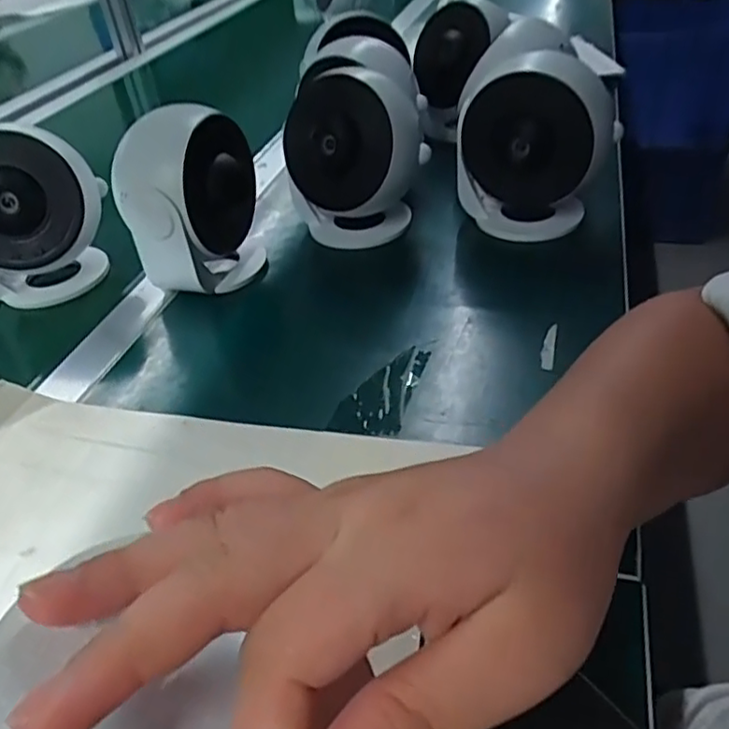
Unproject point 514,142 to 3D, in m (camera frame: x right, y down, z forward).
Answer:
(0.118, -0.174, 0.503)

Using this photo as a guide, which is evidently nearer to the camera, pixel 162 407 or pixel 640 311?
pixel 640 311

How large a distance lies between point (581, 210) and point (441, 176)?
141 mm

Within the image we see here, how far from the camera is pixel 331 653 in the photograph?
13.0 cm

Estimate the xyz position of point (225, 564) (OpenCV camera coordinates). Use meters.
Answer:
(-0.030, 0.043, 0.137)

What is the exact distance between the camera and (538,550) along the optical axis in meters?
0.143

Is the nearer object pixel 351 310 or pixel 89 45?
pixel 351 310

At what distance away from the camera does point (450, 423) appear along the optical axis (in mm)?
382

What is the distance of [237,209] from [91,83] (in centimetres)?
94.1

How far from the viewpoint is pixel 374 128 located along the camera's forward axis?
0.506 m

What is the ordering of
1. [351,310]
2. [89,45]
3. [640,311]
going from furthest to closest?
[89,45] > [351,310] > [640,311]

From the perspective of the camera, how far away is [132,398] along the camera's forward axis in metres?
0.429

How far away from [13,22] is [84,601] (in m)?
1.945

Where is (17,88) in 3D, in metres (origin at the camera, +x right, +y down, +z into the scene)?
(-0.955, -0.760, 1.763)

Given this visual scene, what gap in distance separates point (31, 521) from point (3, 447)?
2.69 inches

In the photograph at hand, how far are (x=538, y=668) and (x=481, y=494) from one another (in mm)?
38

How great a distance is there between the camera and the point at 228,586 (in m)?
0.135

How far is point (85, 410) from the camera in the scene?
1.352 feet

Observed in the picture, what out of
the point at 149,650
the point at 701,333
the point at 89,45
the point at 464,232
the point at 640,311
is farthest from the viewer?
the point at 89,45

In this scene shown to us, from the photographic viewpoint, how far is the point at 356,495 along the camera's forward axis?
0.153 m

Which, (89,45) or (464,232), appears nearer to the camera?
(464,232)

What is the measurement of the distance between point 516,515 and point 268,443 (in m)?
0.254

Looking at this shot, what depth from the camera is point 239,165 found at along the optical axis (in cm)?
50.6
